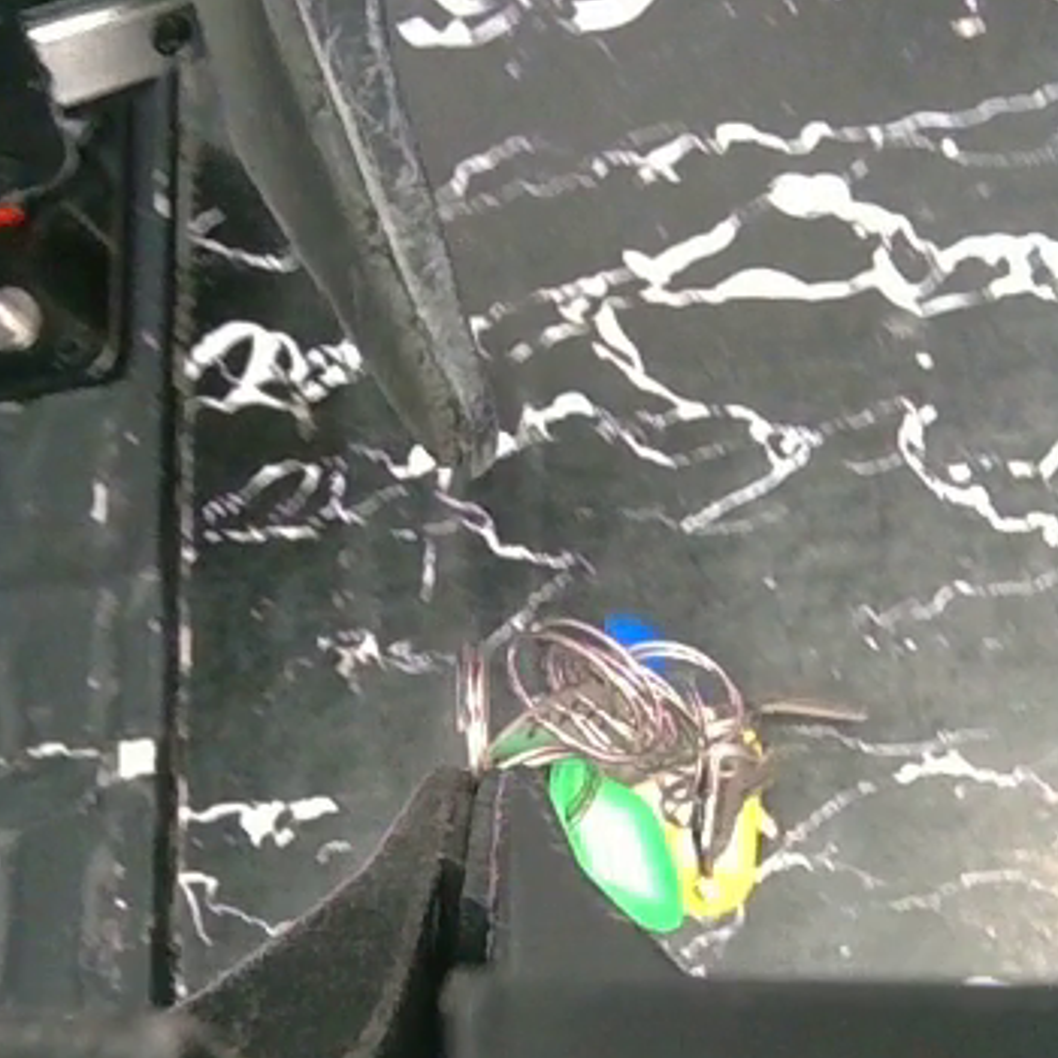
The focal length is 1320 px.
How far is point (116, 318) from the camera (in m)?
0.393
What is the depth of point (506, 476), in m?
0.356
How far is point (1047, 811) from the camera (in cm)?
30.4
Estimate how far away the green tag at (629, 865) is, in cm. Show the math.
Physical span: about 4.5 cm
Opposite edges: (586, 764), (659, 933)
Apparent span = sqrt((659 - 586)^2 + (933 - 764)^2) = 184 px
Depth = focal length * physical span / apparent span = 1320 * 4.5 / 184 = 32.3 cm
